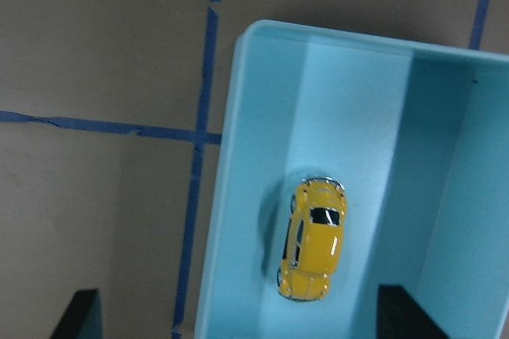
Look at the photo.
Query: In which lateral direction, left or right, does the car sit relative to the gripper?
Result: Right.
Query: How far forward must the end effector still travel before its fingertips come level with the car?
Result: About 9.2in.
